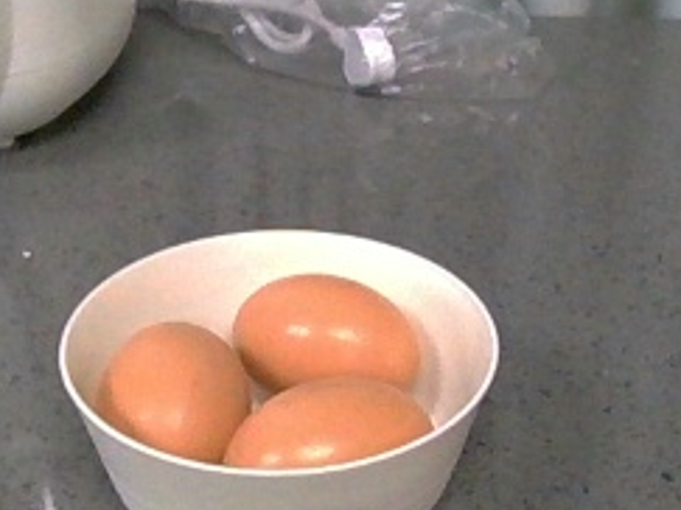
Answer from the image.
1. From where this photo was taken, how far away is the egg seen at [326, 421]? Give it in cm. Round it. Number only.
28
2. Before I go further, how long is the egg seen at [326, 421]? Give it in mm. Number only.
49
